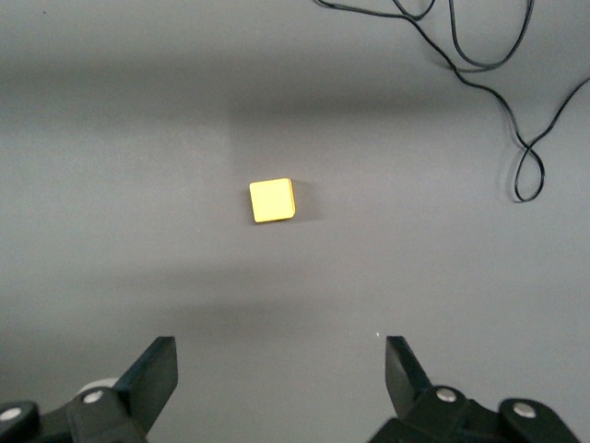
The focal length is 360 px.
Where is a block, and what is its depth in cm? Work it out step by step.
Location: (273, 198)
Endpoints: (251, 203), (293, 197)
Size in the image = sqrt((293 - 251)^2 + (203 - 197)^2) = 42 px
Real size: about 5.4 cm
Distance = focal length * real size / size in the image = 360 * 5.4 / 42 = 46.3 cm
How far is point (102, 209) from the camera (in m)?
0.517
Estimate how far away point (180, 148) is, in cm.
50.0
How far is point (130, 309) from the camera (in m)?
0.532
